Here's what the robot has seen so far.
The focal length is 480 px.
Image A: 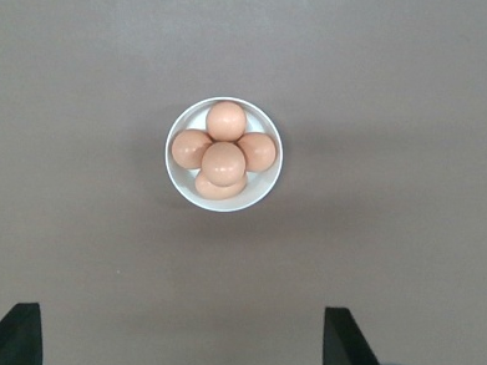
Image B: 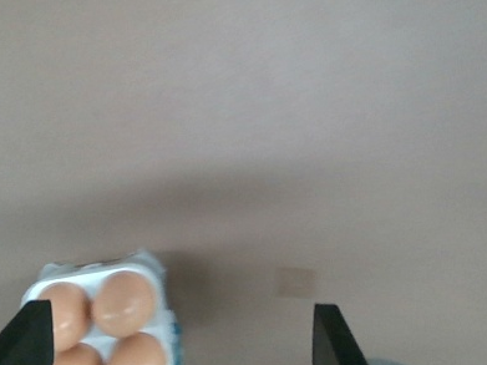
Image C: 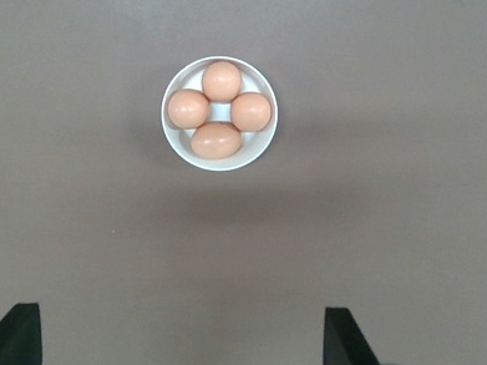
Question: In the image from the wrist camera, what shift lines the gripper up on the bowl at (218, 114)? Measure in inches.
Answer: Right 0.6 in, up 1.8 in.

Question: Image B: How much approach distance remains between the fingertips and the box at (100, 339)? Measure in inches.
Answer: Roughly 6.6 in.

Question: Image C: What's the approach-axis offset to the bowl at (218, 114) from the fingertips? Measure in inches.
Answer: Roughly 14.8 in.

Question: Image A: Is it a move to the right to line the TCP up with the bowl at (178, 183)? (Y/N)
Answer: N.

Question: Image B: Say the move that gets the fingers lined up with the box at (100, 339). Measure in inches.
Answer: Left 2.8 in, down 4.0 in.

